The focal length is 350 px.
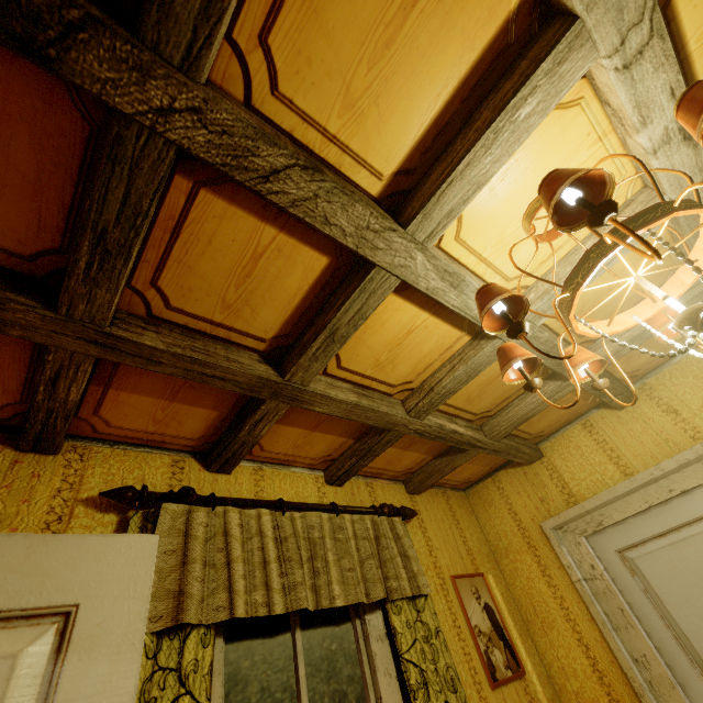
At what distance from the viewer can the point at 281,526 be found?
1.92m

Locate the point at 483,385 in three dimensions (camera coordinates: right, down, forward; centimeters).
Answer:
(86, 22, 228)

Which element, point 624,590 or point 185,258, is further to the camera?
point 624,590

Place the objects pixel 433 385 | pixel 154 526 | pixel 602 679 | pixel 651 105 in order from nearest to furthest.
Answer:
pixel 651 105
pixel 154 526
pixel 433 385
pixel 602 679

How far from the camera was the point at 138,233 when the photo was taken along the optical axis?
1048 mm

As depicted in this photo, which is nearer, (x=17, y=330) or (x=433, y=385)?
(x=17, y=330)

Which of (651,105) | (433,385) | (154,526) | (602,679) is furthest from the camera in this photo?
(602,679)

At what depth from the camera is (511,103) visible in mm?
1029

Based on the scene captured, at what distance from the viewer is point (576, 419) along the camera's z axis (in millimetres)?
2980

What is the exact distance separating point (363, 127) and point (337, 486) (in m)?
2.26

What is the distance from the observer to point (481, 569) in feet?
9.64

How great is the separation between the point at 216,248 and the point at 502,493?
3.23 metres

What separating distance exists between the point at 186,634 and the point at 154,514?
1.64ft

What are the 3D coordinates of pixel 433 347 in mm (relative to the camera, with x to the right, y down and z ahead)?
(443, -21, 1902)

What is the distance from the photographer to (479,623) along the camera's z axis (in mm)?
2525

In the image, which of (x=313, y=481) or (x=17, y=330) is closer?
(x=17, y=330)

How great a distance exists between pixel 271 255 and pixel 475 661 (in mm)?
2810

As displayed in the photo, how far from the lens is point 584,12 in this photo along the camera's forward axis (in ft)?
2.98

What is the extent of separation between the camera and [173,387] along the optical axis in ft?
5.49

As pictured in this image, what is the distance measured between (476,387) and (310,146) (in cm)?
174

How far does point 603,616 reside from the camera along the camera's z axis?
8.00 feet

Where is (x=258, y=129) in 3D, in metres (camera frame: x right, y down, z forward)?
(-0.24, -0.59, 0.93)

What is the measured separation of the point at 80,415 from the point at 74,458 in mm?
216
